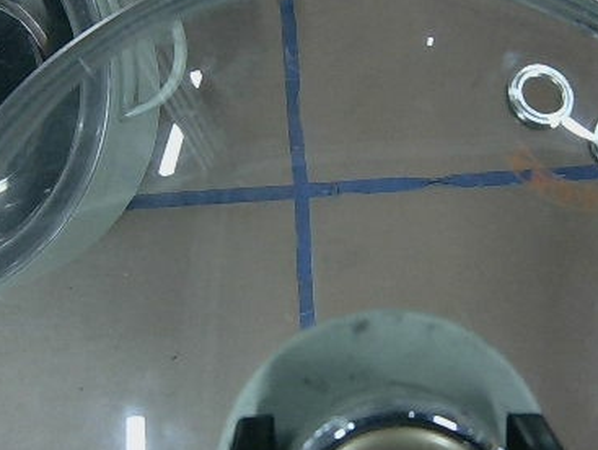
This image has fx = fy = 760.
Estimate depth: point <354, 92>. Measure in cm. Just the number. Answer: 50.5
How far does point <167, 168> lie from the point of view of this shot? Measure in cm. Just the number. Answer: 51.7
How far away does point <457, 147> sit from the point where this was shot? Measure in cm. Just the number. Answer: 51.1
depth from camera for point <517, 333>
Measure in cm. Just the number. Answer: 52.8
camera to point <545, 248> distance pls
Measure in cm. Just the number. Answer: 52.0
